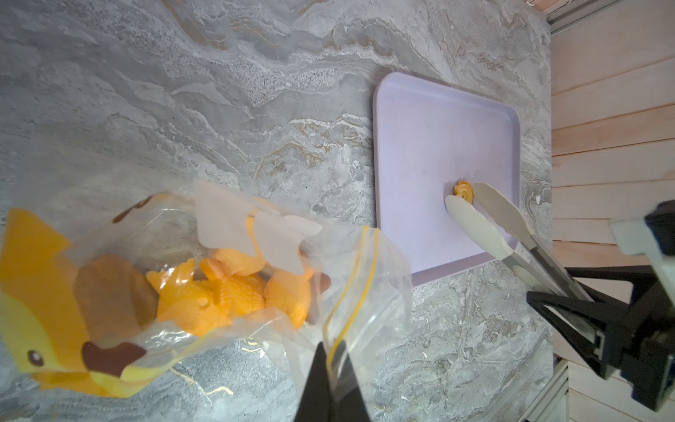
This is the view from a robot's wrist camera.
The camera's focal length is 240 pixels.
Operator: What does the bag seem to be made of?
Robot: Clear plastic
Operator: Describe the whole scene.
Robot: A light purple tray and a see-through bag with a cartoon animal design sit on a grey marble-patterned surface. The bag holds several orange items, and a small golden-brown item is on the tray at the tips of a pair of tongs. Black gripper parts show at the right and bottom edges, and there are pale wooden planks on the right.
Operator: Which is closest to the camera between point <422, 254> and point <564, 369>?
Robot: Point <422, 254>.
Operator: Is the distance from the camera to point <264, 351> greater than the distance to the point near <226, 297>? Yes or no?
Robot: Yes.
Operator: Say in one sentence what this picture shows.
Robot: A robot gripper holding tongs reaches toward a small golden-brown item on a pale purple tray, next to a clear bag with orange items inside.
